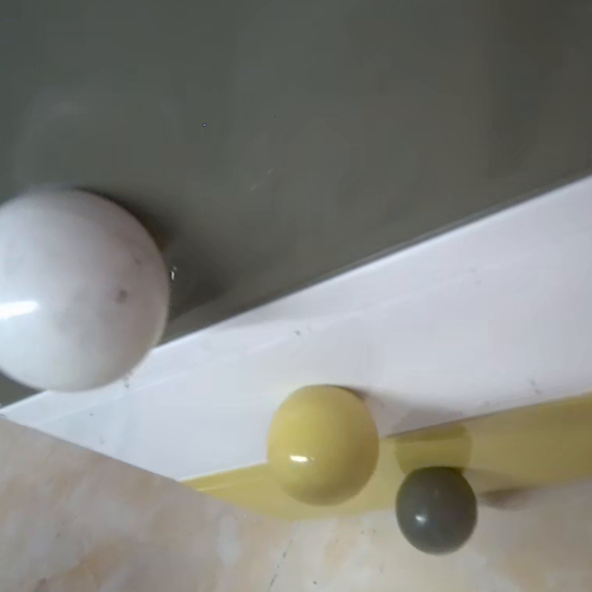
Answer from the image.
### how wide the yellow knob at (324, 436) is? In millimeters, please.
Approximately 27 millimeters.

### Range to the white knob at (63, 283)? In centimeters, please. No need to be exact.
Approximately 7 centimeters.

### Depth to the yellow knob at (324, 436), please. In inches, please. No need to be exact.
Approximately 5 inches.

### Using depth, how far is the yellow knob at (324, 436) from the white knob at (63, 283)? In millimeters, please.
Approximately 67 millimeters.

